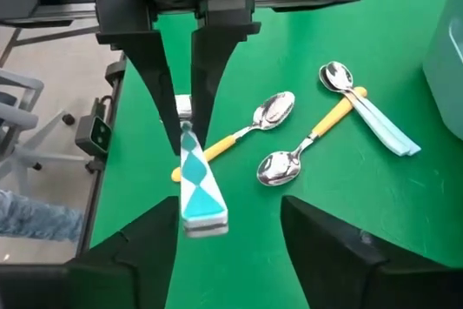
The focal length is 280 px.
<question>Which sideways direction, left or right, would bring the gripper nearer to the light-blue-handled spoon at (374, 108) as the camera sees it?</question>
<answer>right</answer>
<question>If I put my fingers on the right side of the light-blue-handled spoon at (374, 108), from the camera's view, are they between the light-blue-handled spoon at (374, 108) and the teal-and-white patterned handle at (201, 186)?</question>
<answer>no</answer>
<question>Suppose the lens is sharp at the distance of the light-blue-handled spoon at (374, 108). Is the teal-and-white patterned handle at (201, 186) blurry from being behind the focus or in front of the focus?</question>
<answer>in front of the focus</answer>
